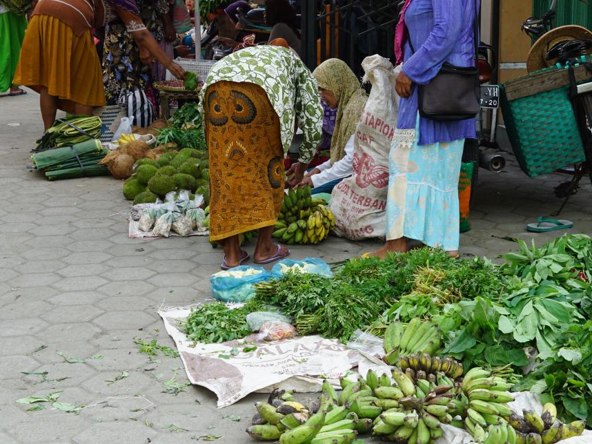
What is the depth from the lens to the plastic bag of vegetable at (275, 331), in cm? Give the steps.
Edges: (257, 332), (295, 329)
Physical span parallel to the image plane ≈ 18.3 cm
Apparent span = √((295 - 257)² + (332 - 329)²) = 38 px
Focal length ≈ 950 px
Distance from the camera = focal length × physical span / apparent span = 950 × 18.3 / 38 = 457.5 cm
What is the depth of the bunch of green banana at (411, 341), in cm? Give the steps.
Edges: (382, 340), (440, 340)
Physical span parallel to the image plane ≈ 25.8 cm
Apparent span = 440 - 382 = 58 px
Distance from the camera = focal length × physical span / apparent span = 950 × 25.8 / 58 = 422.6 cm
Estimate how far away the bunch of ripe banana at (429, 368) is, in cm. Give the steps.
Edges: (396, 363), (463, 368)
Physical span parallel to the image plane ≈ 28.1 cm
Apparent span = √((463 - 396)² + (368 - 363)²) = 67 px
Distance from the camera = focal length × physical span / apparent span = 950 × 28.1 / 67 = 398.4 cm
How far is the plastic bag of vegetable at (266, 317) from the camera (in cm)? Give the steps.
Edges: (248, 326), (288, 316)
Physical span parallel to the image plane ≈ 20.4 cm
Apparent span = √((288 - 248)² + (326 - 316)²) = 41 px
Distance from the camera = focal length × physical span / apparent span = 950 × 20.4 / 41 = 472.7 cm
